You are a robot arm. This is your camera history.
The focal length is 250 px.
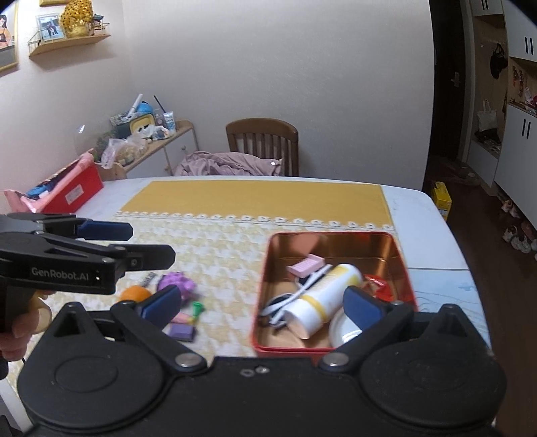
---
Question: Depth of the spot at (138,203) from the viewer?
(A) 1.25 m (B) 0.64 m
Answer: B

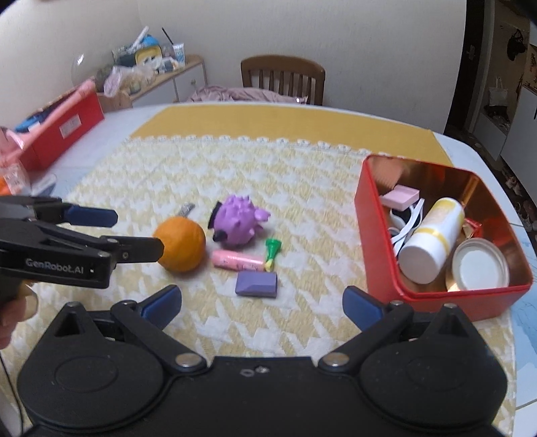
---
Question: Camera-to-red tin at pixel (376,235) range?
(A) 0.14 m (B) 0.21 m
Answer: B

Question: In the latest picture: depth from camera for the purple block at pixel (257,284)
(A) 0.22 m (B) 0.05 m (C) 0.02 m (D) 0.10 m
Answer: A

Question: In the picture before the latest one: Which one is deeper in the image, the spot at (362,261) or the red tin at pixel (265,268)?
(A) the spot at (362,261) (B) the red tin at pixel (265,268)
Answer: A

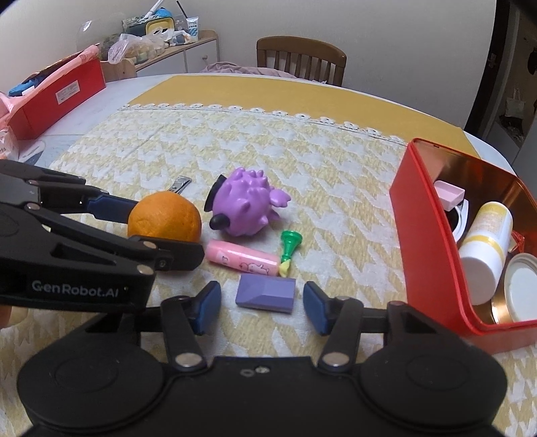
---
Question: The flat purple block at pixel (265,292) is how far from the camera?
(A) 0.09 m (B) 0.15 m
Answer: B

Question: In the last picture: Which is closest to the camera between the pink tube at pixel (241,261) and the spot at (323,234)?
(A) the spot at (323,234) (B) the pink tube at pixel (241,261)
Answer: B

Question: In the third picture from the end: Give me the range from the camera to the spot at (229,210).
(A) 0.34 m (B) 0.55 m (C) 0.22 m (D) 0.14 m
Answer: B

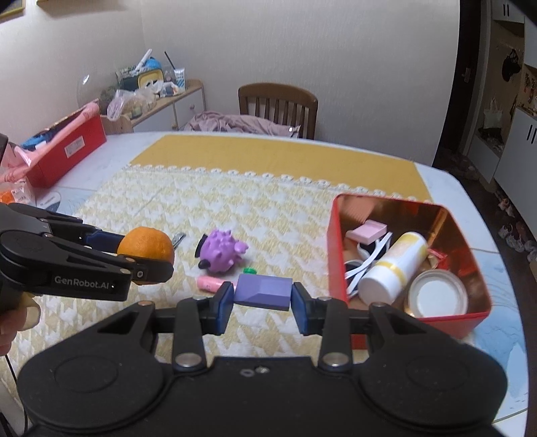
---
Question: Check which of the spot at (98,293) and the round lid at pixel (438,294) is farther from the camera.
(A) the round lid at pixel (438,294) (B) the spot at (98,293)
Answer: A

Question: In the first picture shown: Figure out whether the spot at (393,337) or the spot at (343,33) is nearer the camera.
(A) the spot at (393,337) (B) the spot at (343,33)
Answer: A

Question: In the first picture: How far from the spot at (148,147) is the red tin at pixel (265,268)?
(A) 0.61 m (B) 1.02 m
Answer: B

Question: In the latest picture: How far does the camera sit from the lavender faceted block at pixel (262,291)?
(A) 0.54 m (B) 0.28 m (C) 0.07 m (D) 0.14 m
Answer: D

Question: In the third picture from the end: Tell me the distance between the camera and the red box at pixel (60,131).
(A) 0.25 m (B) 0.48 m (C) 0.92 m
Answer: B

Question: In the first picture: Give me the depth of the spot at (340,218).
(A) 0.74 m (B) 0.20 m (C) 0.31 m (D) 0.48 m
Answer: D

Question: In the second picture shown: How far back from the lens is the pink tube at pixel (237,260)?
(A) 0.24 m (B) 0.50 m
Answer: A

